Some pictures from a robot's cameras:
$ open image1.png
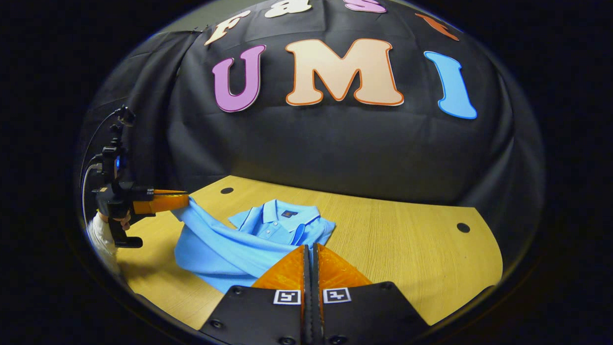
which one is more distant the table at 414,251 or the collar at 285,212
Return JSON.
{"result": "collar"}
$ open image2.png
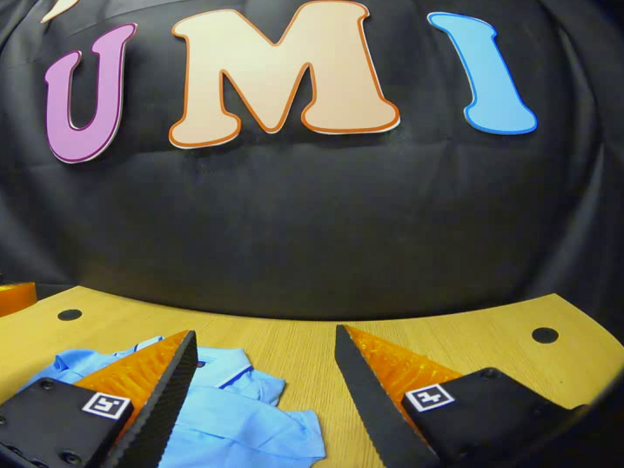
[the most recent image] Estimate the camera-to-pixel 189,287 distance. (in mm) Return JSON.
{"result_mm": 455}
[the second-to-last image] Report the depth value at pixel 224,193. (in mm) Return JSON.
{"result_mm": 551}
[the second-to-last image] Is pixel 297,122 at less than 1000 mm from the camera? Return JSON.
{"result": true}
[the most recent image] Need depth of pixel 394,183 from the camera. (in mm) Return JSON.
{"result_mm": 398}
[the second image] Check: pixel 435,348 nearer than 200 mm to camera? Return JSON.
{"result": false}
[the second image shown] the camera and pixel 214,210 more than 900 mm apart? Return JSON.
{"result": false}
